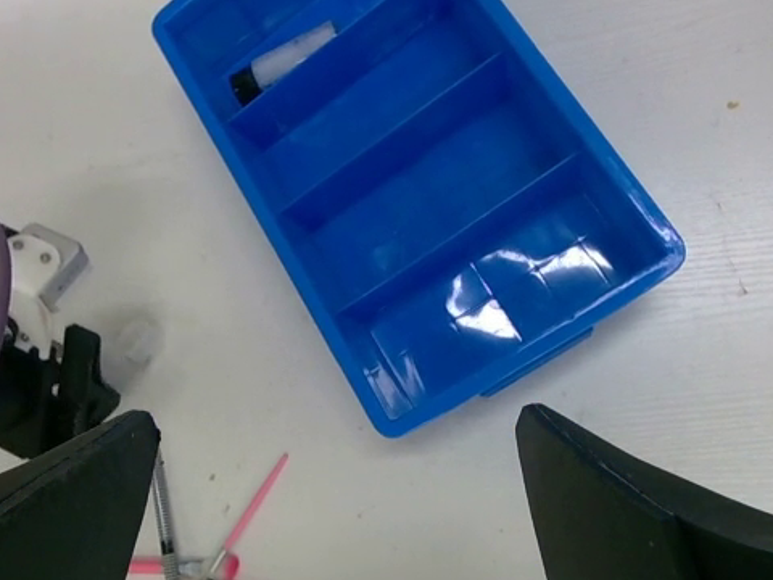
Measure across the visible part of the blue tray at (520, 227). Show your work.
Real size ≈ 19.4 cm
Opposite edges: (263, 227), (548, 64)
Apparent size = √((548 - 263)² + (227 - 64)²) = 328 px
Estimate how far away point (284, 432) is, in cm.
48.5
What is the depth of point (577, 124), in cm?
35.4
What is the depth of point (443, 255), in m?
0.412
